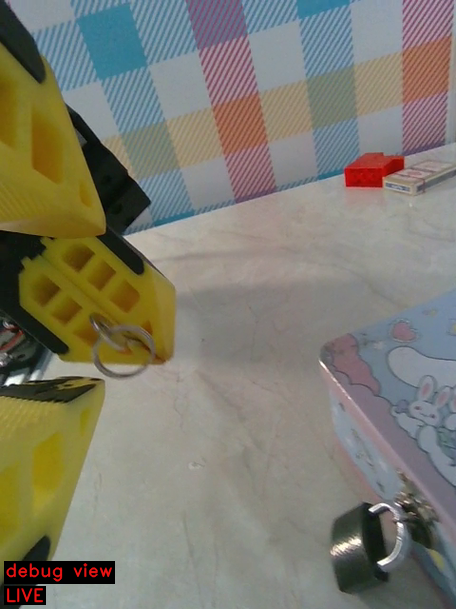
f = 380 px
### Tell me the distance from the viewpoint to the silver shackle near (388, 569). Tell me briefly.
6.2 inches, roughly.

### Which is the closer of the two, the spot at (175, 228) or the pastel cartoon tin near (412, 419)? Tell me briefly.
Should be the pastel cartoon tin near (412, 419).

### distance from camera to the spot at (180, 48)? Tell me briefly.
I'd estimate 24.2 inches.

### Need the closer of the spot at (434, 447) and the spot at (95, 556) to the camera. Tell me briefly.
I'd say the spot at (434, 447).

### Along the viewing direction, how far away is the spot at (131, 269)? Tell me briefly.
5.8 inches or so.

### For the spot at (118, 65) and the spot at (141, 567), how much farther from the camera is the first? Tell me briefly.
16.0 inches behind.

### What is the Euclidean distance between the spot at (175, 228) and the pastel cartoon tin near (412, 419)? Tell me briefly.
Estimated: 21.8 inches.

